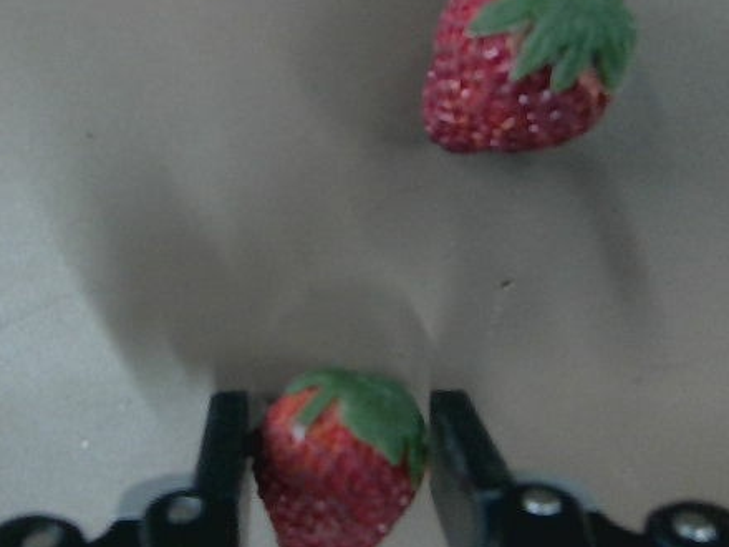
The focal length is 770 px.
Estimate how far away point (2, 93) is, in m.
0.141
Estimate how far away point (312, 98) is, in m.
0.147
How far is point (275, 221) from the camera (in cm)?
15.0
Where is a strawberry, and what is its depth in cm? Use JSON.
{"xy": [534, 42], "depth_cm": 11.8}
